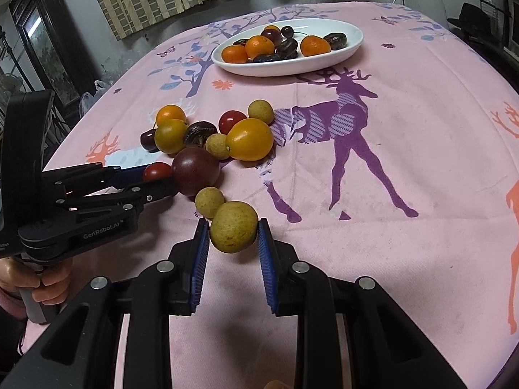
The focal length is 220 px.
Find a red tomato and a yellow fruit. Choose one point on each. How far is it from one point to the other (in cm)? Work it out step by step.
Red tomato: at (227, 121), depth ≈ 20.8 cm
Yellow fruit: at (249, 140), depth ≈ 17.7 cm
Difference in the image plane ≈ 2.9 cm
Depth difference = 20.8 - 17.7 = 3.1 cm
Distance = √(difference in the image plane² + depth difference²) = √(2.9² + 3.1²) = 4.2 cm
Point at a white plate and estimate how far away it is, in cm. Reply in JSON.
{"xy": [315, 26], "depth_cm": 35.3}
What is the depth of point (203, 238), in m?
0.100
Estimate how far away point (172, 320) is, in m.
0.120
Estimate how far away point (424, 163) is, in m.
0.129
